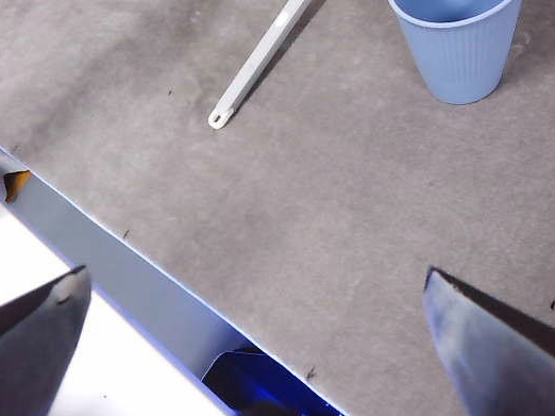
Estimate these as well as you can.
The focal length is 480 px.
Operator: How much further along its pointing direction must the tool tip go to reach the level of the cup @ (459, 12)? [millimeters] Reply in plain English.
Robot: The gripper's remaining advance to be level with the cup @ (459, 12) is 262 mm.
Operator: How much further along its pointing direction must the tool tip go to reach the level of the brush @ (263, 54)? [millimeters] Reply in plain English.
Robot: The gripper's remaining advance to be level with the brush @ (263, 54) is 351 mm.
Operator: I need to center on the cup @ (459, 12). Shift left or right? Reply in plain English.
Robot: The lateral correction needed for the cup @ (459, 12) is to the right.
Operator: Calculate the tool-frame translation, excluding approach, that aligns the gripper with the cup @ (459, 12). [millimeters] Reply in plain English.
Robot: The sideways and vertical offset from the gripper's axis to the cup @ (459, 12) is 148 mm to the right and 63 mm up.
